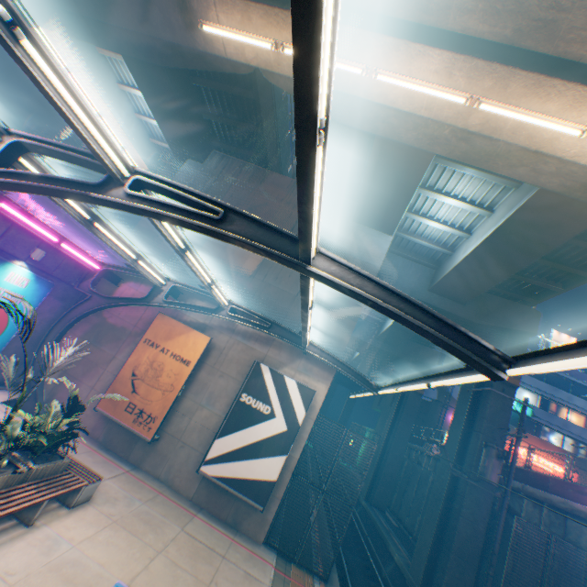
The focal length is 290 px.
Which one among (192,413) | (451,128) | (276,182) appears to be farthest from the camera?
(276,182)

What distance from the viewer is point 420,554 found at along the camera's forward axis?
14.7m

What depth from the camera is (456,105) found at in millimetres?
6906

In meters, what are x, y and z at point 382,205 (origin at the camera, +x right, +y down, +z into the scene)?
(3.97, -3.89, 13.02)

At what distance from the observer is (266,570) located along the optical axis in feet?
30.0

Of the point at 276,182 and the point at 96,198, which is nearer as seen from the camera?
the point at 96,198

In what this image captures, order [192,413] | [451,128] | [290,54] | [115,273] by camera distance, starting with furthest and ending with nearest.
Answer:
1. [115,273]
2. [192,413]
3. [451,128]
4. [290,54]

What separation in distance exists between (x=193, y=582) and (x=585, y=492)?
14626mm

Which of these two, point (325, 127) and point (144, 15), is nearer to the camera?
point (325, 127)

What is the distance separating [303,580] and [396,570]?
10.1 meters

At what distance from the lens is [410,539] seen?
2116 cm

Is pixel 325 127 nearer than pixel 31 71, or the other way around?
pixel 325 127

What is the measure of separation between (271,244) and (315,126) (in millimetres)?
2550

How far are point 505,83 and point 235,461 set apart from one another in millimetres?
13131

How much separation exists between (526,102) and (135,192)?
26.8ft

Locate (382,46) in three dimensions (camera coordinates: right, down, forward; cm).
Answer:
(197, -551, 654)

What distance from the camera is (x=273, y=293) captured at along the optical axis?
13773 mm

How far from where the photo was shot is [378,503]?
2581cm

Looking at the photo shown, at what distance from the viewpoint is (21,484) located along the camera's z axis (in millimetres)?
6520

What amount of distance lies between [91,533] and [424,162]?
14.4 meters

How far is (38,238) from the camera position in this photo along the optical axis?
10.9 metres

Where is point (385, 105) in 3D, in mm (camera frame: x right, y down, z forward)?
(2402, -4888, 7648)

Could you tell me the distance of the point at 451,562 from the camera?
13461 millimetres
